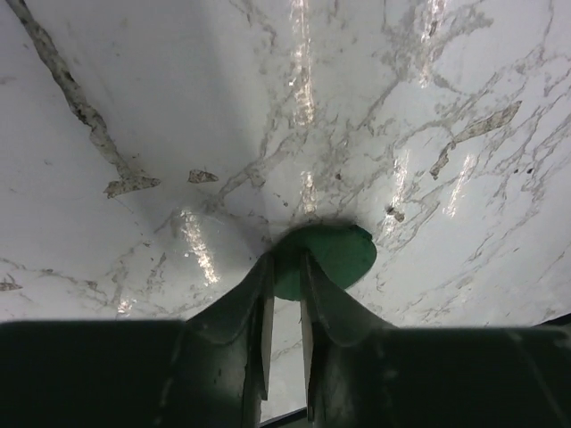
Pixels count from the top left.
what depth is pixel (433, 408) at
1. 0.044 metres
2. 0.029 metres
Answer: 2. 0.029 metres
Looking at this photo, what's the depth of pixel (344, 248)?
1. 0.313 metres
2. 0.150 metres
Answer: 2. 0.150 metres
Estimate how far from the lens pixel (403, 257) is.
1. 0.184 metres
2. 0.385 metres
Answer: 1. 0.184 metres
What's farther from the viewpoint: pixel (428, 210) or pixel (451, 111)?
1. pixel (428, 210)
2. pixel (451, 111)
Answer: 1. pixel (428, 210)
